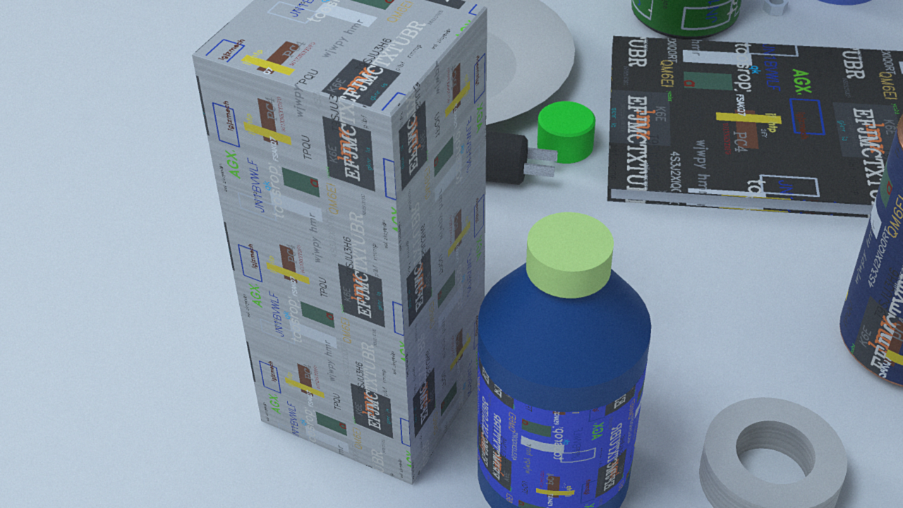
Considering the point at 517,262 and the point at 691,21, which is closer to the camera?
the point at 517,262

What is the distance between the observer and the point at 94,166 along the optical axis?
67.4 centimetres

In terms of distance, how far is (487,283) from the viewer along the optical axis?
1.992 ft

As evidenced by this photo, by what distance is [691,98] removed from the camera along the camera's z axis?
695 mm

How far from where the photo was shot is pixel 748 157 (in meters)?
0.658

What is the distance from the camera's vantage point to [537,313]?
438 mm

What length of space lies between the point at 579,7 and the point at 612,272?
1.204 ft

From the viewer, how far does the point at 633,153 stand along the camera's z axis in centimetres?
66.1

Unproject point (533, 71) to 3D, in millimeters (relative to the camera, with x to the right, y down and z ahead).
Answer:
(47, -104, 714)

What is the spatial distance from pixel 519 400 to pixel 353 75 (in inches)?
5.26

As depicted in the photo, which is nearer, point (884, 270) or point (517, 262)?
point (884, 270)

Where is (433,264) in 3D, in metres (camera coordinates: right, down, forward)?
(-0.007, 0.004, 0.462)

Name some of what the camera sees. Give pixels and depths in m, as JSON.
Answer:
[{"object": "bottle", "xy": [560, 372], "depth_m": 0.438}, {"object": "box", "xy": [354, 214], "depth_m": 0.425}]

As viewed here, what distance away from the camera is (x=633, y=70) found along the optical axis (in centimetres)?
71.5

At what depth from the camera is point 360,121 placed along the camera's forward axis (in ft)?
1.294

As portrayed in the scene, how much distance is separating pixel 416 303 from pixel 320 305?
0.038 meters

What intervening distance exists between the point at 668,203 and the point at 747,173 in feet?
0.147

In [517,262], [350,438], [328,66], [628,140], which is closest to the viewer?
[328,66]
